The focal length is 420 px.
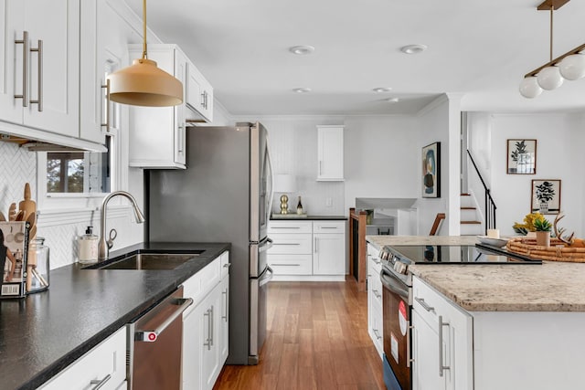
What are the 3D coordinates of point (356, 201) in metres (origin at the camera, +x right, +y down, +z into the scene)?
(0.99, 0.10, 6.53)

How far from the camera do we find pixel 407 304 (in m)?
2.05

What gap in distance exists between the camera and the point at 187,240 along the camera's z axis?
3.04 metres

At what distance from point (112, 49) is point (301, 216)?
4008mm

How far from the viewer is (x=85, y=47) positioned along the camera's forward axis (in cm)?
162

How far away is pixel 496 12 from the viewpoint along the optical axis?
2.79 m

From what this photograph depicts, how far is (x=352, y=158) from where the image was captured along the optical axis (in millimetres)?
6500

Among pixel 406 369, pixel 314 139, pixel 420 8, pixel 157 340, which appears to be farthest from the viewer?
pixel 314 139

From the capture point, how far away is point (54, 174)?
2033 millimetres

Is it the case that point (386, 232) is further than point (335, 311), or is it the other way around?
point (386, 232)

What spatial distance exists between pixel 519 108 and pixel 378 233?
2808mm

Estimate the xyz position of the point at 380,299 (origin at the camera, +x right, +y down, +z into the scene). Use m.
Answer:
(0.59, 0.70, 2.79)

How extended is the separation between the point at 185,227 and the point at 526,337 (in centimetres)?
230

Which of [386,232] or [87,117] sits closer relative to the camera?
[87,117]

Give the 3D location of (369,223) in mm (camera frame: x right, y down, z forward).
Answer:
(1261, 462, 6816)

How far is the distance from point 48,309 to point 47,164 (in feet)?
3.18

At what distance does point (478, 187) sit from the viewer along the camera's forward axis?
23.4 feet

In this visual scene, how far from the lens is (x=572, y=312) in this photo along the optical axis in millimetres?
1350

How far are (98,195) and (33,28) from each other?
1209 millimetres

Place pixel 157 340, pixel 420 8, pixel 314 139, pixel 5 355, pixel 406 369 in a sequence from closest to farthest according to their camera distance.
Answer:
pixel 5 355, pixel 157 340, pixel 406 369, pixel 420 8, pixel 314 139

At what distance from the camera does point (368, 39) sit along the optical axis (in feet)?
10.8

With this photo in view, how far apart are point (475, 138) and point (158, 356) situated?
24.4 feet

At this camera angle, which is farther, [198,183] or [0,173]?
[198,183]
